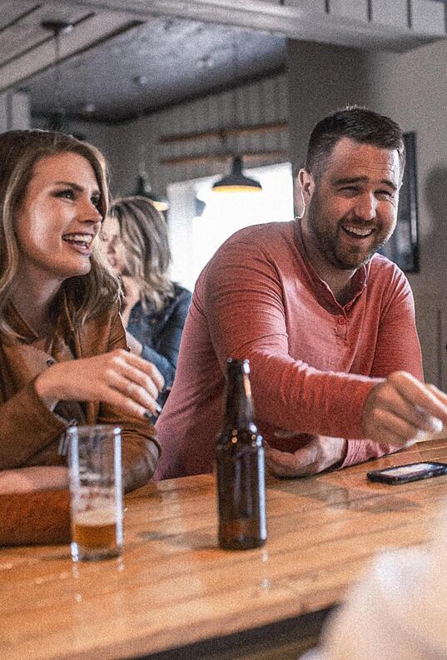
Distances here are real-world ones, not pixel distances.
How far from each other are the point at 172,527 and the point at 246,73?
7.07 meters

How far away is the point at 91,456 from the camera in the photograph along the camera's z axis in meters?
1.23

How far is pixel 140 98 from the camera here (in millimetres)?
8883

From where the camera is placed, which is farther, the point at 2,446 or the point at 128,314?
the point at 128,314

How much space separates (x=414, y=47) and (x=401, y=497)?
11.6 ft

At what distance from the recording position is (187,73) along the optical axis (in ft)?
25.9

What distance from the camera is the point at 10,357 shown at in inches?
69.7

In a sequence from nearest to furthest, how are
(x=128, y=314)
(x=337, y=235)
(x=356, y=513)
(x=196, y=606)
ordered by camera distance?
(x=196, y=606) < (x=356, y=513) < (x=337, y=235) < (x=128, y=314)

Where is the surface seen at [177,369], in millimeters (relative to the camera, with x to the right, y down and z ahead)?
(-110, 94, 2113)

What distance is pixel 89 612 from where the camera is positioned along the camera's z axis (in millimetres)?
1032

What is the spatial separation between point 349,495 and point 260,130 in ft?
19.9

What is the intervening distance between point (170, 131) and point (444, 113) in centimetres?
529

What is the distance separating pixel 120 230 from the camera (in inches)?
145

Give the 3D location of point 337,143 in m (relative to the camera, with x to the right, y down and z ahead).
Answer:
(0.26, -0.43, 2.05)

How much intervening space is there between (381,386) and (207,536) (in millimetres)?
388

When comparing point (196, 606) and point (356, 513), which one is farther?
point (356, 513)

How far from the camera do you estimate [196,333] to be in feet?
6.71

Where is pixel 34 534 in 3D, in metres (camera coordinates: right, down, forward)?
(-0.28, 0.30, 1.30)

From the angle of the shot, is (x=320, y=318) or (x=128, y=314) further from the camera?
(x=128, y=314)

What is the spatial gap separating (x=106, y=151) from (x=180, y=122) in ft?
4.17

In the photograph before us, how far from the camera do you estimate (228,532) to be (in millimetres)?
1257

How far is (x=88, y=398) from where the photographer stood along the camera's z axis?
1455 millimetres

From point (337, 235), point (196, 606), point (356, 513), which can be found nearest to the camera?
point (196, 606)
